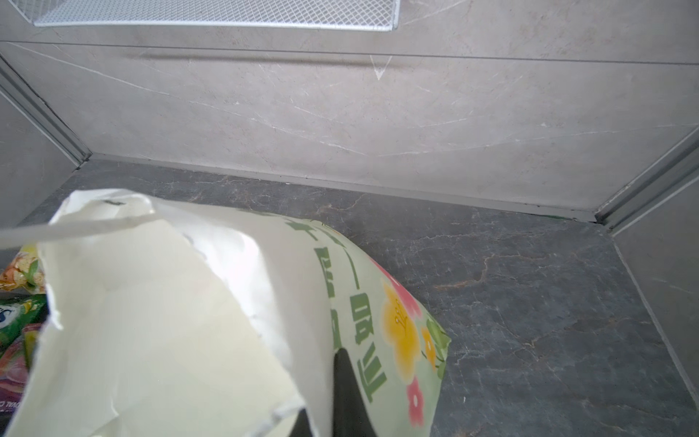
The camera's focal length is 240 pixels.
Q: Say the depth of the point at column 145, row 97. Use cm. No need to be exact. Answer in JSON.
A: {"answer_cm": 47}
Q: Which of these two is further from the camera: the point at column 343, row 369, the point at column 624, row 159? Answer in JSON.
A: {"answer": "point at column 624, row 159"}
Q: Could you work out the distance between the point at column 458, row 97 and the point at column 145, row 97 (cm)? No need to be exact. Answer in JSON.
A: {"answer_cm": 56}
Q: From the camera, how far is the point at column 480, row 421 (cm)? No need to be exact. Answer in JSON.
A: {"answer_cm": 28}
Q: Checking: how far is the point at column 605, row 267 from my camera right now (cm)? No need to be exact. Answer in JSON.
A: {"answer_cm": 38}
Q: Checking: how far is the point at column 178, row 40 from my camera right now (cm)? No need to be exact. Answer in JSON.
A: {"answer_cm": 37}
